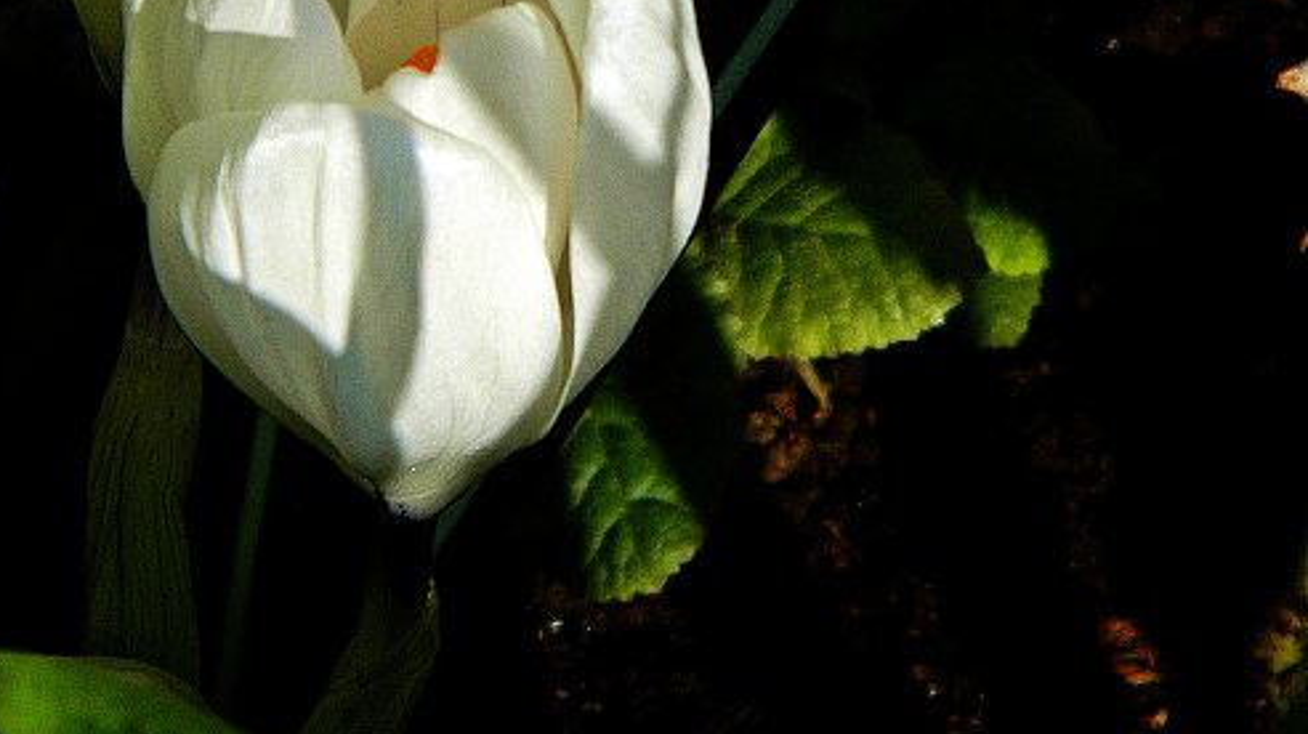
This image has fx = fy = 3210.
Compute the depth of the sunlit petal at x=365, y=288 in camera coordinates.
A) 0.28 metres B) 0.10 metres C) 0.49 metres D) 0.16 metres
D)
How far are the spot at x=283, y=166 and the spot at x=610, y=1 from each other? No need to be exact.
0.02 metres
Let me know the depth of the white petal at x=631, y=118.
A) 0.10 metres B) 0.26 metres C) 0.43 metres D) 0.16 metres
D)
